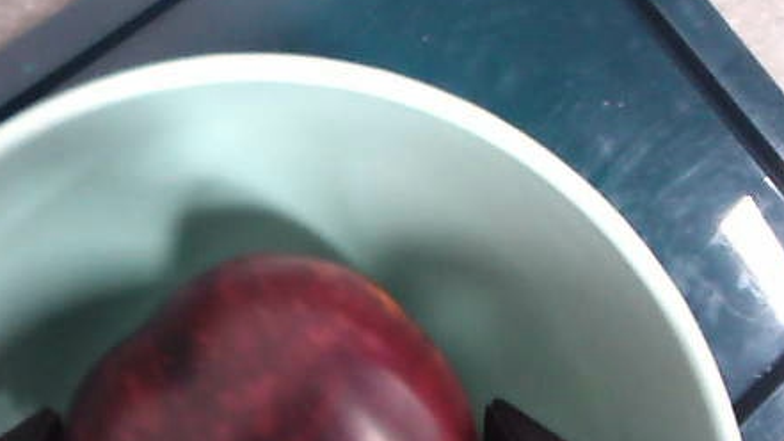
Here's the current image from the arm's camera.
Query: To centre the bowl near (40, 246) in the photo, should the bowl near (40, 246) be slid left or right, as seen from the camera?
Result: right
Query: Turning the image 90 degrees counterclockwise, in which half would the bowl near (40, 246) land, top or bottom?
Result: bottom
